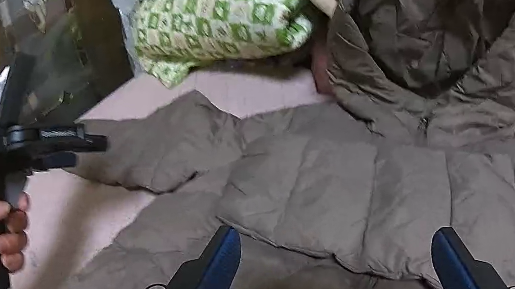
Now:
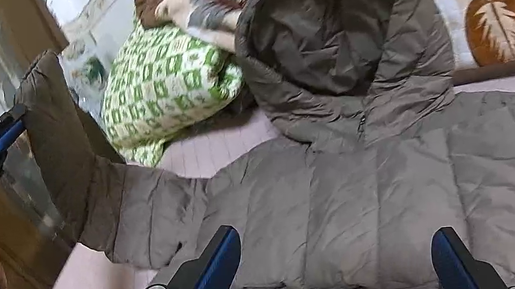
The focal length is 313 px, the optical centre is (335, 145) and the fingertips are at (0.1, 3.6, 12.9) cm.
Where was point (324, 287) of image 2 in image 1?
[379, 270]
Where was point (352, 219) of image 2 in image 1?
[424, 210]
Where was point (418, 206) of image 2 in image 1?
[489, 217]
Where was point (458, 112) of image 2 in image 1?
out of view
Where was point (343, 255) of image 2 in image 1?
[411, 242]
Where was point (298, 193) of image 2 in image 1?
[361, 166]
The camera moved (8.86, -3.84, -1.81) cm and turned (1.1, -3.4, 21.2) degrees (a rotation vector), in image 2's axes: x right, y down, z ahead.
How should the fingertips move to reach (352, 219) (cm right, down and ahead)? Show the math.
Match in image 1: (424, 210)
Lens distortion: small
Corrected for the turn = (424, 210) rotated by (-1.1, 3.4, -21.2) degrees = (464, 177)
Disparity in x = 464 - 352 = 112 px
Pixels from centre = 464 - 335 = 129 px
Depth = (focal length * move right - pixels from centre * move ahead) / disparity = (313 * 8.86 - 129 * (-1.81)) / 112 = (2773.18 - (-233.49)) / 112 = 3006.67 / 112 = 26.8 cm
Right of the camera ~ 1.5 cm
Down from the camera ~ 6.5 cm
Offset = (right, down, depth) - fingertips = (1.5, 6.5, 26.8) - (0.1, 3.6, 12.9) = (1.4, 2.9, 13.9) cm
Between the fingers? no
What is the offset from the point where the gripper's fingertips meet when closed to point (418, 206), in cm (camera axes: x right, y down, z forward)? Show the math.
Match in image 1: (489, 217)
Lens distortion: too large to triangulate
Depth by eye ~ 24.5 cm
Right of the camera ~ 6.8 cm
Down from the camera ~ 5.0 cm
Offset = (right, down, depth) - fingertips = (6.8, 5.0, 24.5) - (0.1, 3.6, 12.9) = (6.7, 1.4, 11.6) cm
Between the fingers? no
